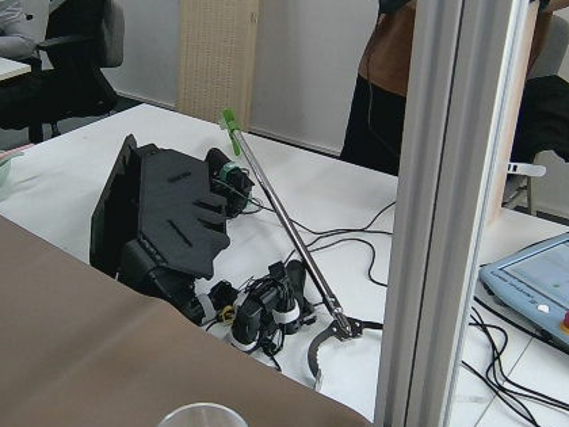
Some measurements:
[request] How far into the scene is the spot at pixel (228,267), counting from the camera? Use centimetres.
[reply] 105.5cm
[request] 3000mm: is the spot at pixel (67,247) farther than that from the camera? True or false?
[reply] false
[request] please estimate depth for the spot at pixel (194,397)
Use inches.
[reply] 26.7in
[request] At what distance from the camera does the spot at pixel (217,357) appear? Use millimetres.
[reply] 731mm
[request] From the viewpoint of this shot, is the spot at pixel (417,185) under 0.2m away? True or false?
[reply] false
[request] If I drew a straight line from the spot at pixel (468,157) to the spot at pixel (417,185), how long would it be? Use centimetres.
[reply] 4.5cm
